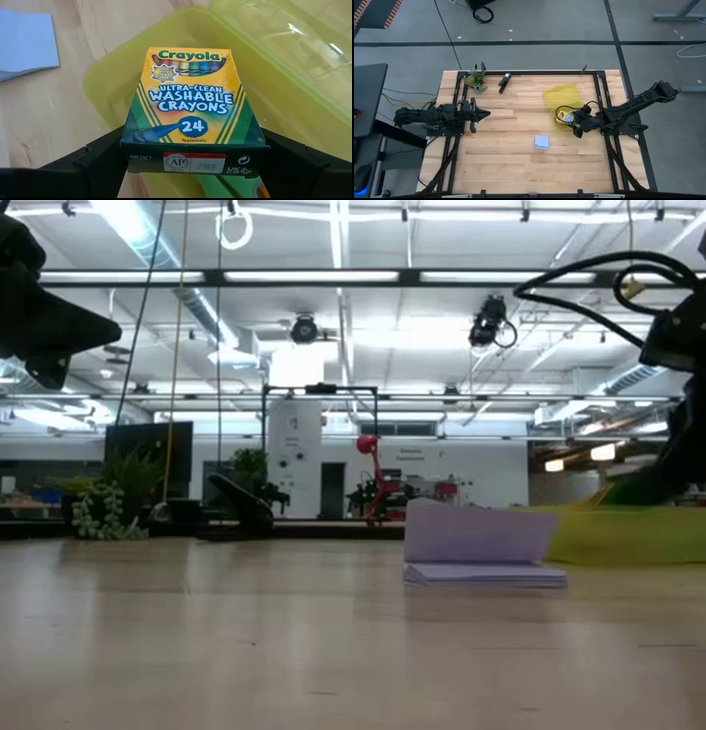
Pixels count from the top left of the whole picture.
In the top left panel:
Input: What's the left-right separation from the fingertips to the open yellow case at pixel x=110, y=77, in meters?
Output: Roughly 0.077 m to the left.
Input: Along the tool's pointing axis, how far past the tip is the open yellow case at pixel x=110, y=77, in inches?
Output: 3.4 in ahead.
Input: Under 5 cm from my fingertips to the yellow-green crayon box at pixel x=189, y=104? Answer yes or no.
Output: Yes
